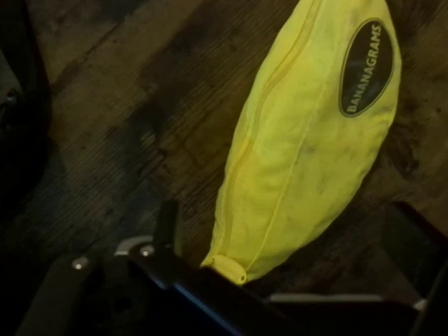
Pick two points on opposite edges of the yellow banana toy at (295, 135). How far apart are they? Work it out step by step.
Physical size ~ 8.4 cm
Opposite edges: (241, 112), (370, 167)
Apparent size = sqrt((370 - 241)**2 + (167 - 112)**2) = 140 px
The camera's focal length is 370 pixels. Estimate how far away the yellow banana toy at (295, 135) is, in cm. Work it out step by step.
Depth = focal length * physical size / apparent size = 370 * 8.4 / 140 = 22.2 cm
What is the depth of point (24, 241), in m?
0.269
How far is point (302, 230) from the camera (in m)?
0.223
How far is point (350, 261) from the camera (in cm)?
28.7
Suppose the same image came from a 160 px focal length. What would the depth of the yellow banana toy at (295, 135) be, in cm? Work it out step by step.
Depth = focal length * physical size / apparent size = 160 * 8.4 / 140 = 9.6 cm
